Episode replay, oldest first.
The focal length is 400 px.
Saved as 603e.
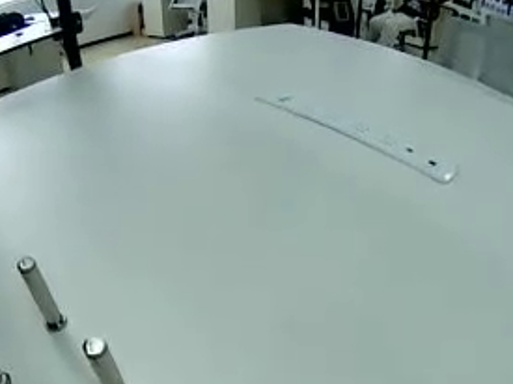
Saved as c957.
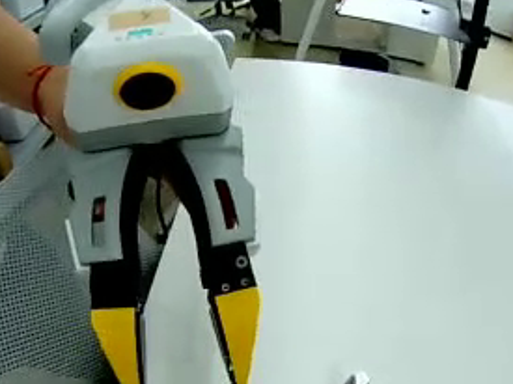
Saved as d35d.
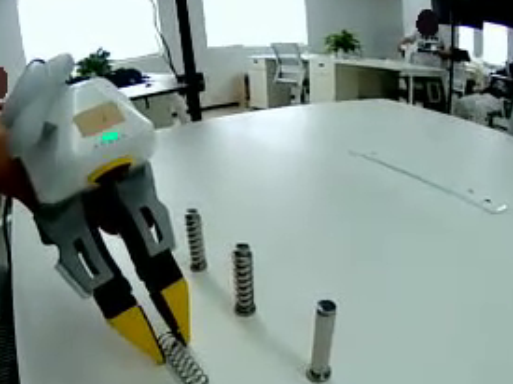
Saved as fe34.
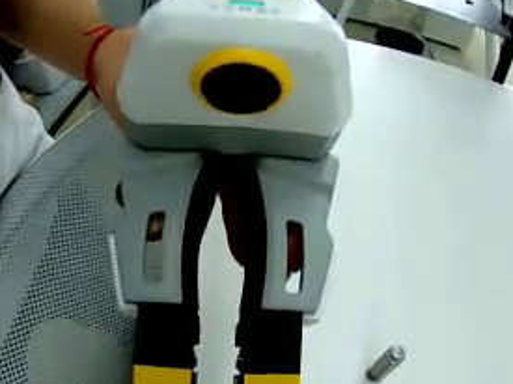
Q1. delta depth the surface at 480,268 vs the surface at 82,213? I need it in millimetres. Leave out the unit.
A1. 80

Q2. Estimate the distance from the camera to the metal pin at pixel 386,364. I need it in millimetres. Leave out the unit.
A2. 266

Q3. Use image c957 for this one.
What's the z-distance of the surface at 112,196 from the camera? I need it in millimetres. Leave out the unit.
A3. 181

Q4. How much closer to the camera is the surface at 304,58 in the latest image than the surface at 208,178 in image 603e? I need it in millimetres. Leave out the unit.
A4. 283

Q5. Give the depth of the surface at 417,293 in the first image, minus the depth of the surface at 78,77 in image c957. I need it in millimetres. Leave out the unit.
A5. 124

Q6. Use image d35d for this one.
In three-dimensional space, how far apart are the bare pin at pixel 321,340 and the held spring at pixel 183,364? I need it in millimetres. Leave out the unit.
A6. 98

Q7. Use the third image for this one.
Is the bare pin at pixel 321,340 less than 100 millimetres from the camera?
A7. No.

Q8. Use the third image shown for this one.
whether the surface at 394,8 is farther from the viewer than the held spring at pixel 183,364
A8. Yes.

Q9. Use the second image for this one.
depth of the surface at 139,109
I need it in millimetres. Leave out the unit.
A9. 164

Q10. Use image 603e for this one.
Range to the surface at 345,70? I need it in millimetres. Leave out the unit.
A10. 749

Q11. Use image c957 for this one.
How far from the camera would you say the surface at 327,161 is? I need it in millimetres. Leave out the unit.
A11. 509

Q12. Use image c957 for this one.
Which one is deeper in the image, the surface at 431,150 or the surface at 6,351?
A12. surface at 431,150

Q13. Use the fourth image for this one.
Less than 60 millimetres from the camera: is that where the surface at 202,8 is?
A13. No.

